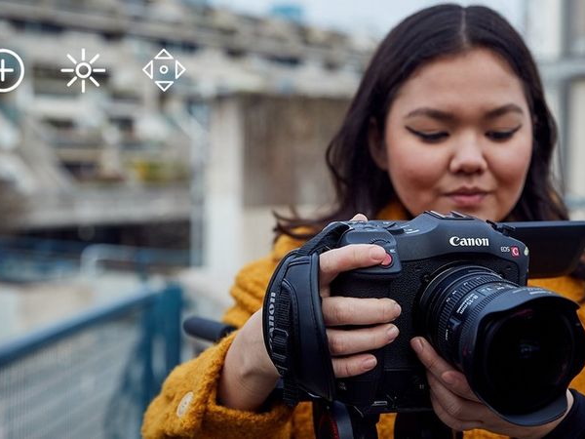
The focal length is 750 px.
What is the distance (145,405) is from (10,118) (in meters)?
23.6

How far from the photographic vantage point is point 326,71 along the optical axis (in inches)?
646

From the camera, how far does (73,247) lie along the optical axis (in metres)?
21.4

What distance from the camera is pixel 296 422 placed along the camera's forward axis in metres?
1.48

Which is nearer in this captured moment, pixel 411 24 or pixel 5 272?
pixel 411 24

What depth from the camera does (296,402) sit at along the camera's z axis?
1.17 m

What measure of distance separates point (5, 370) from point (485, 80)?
182 centimetres

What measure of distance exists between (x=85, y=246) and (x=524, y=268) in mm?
23315

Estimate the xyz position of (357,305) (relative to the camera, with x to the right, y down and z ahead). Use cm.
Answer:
(9, 12, 106)

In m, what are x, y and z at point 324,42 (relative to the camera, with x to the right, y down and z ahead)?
(0.77, -4.27, 17.97)

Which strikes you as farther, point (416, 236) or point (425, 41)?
point (425, 41)

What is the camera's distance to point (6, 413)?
2526 millimetres

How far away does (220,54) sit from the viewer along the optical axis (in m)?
13.2

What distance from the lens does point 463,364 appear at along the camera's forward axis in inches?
39.1

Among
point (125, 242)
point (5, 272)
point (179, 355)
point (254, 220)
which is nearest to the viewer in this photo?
point (179, 355)

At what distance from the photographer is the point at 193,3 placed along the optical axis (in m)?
15.0

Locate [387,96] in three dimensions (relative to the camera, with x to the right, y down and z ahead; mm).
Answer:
(200, -259, 1558)

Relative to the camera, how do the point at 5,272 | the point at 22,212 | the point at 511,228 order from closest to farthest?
1. the point at 511,228
2. the point at 5,272
3. the point at 22,212

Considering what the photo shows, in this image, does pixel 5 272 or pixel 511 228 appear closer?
pixel 511 228

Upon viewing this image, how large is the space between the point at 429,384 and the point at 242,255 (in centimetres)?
476

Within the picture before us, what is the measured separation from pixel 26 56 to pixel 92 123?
867 centimetres

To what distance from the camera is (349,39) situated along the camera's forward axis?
19.0 meters

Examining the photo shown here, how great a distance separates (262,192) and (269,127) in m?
0.52
